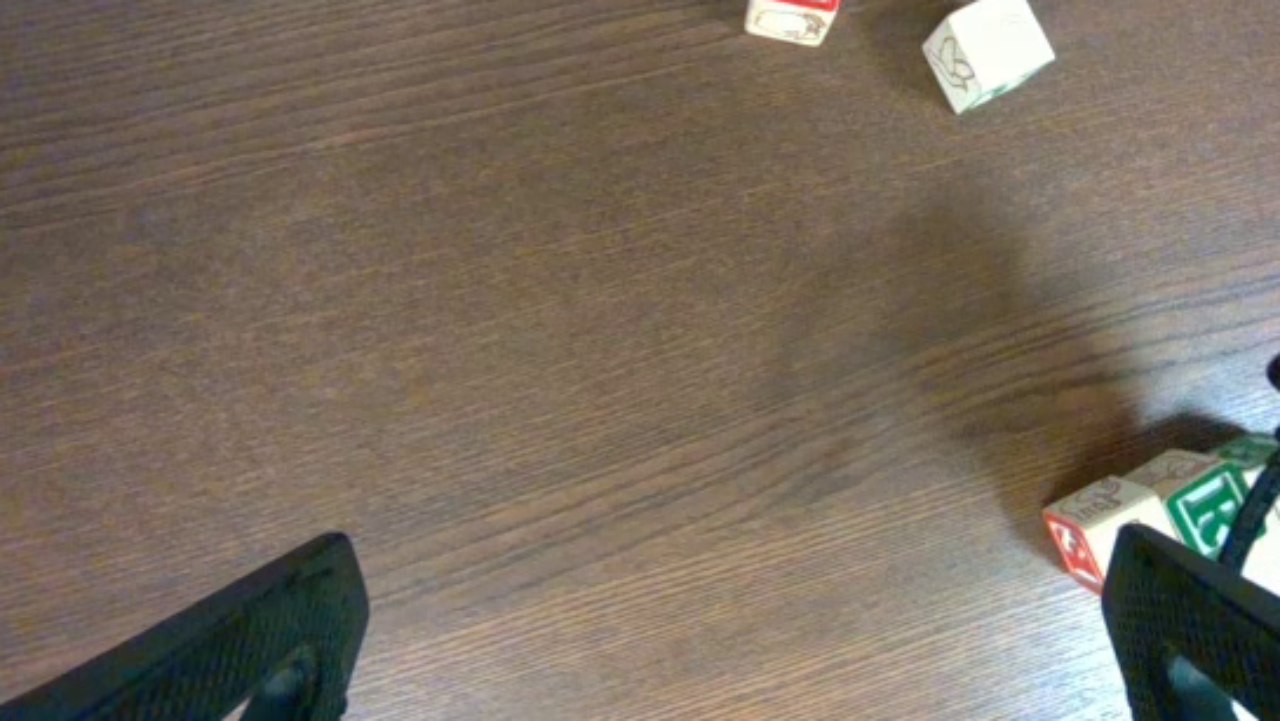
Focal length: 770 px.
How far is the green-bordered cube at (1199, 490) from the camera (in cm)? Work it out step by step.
Physical size ≈ 3.0 cm
Endpoints: (1169, 518), (1230, 462)
Size in the image = sqrt((1230 - 1169)^2 + (518 - 462)^2) = 83 px
Distance from the camera = focal length * physical size / size in the image = 770 * 3.0 / 83 = 27.8 cm
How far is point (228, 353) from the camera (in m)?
0.270
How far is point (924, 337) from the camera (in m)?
0.291
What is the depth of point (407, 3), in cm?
28.2
